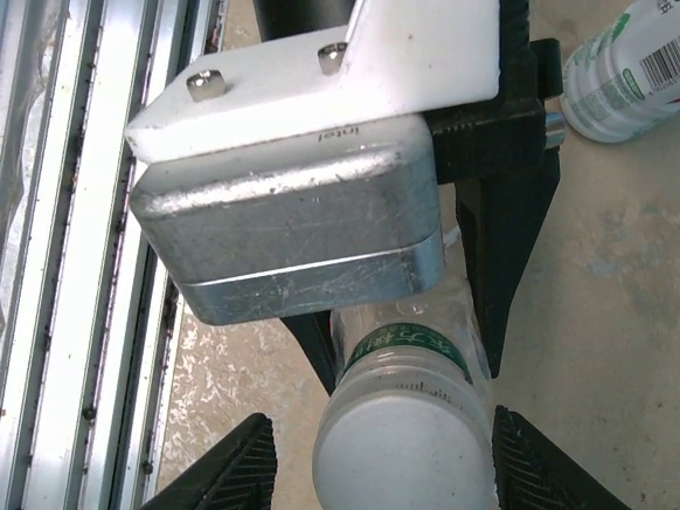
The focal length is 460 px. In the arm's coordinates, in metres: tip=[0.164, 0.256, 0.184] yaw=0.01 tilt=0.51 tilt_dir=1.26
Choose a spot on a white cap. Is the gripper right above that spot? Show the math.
White cap: pixel (403, 462)
Spot straight below the gripper: (381, 434)
Error right in the picture ≈ 0.005 m
Error up in the picture ≈ -0.006 m
Picture right, in the arm's axes = (cos(yaw), sin(yaw)) = (cos(0.01), sin(0.01)) = (1.000, 0.010)
Picture up, in the arm's axes = (-sin(yaw), cos(yaw)) = (-0.010, 1.000)
Move = error right × picture right + error up × picture up = 0.005 × (1.000, 0.010) + (-0.006) × (-0.010, 1.000) = (0.005, -0.006) m
Goal = tip + move = (0.164, 0.256) + (0.005, -0.006) = (0.169, 0.250) m
Distance to move = √(0.005² + (-0.006)²) = 0.008 m
Lined up (within 0.02 m)? 0.008 < 0.02, so yes
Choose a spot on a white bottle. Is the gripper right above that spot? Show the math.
White bottle: pixel (673, 55)
Spot straight below the gripper: (381, 434)
Error right in the picture ≈ 0.156 m
Error up in the picture ≈ 0.134 m
Picture right, in the arm's axes = (cos(yaw), sin(yaw)) = (cos(0.01), sin(0.01)) = (1.000, 0.010)
Picture up, in the arm's axes = (-sin(yaw), cos(yaw)) = (-0.010, 1.000)
Move = error right × picture right + error up × picture up = 0.156 × (1.000, 0.010) + 0.134 × (-0.010, 1.000) = (0.155, 0.136) m
Goal = tip + move = (0.164, 0.256) + (0.155, 0.136) = (0.319, 0.392) m
Distance to move = √(0.155² + 0.136²) = 0.206 m
Lined up (within 0.02 m)? 0.206 ≥ 0.02, so no
